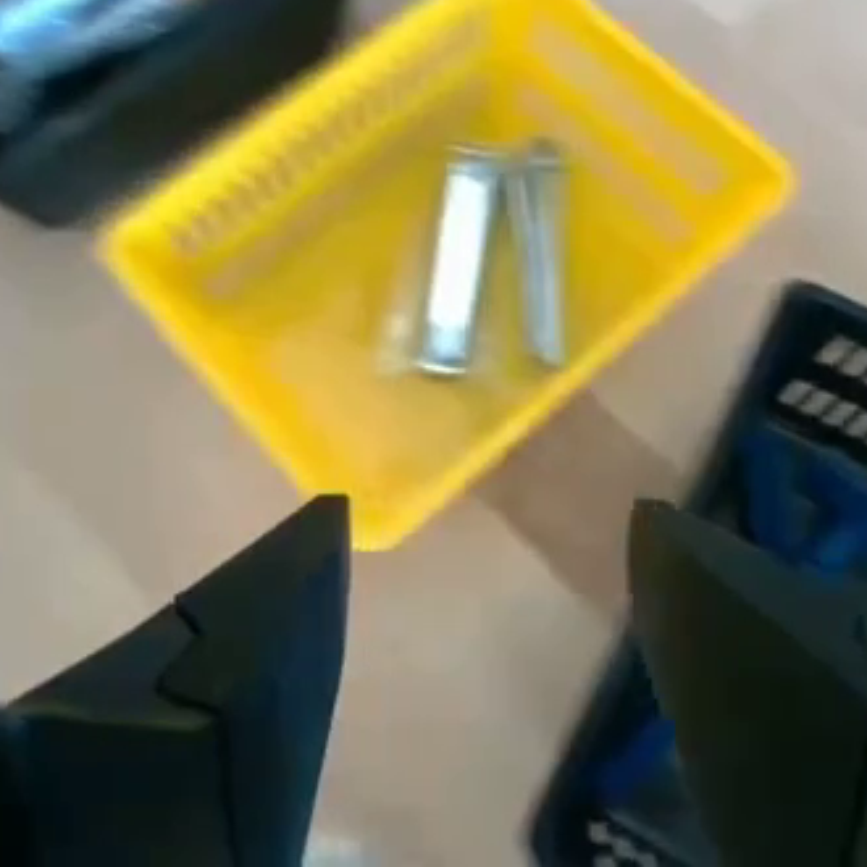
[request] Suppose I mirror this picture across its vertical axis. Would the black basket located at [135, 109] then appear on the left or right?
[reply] right
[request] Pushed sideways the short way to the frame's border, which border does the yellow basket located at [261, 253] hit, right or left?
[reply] left
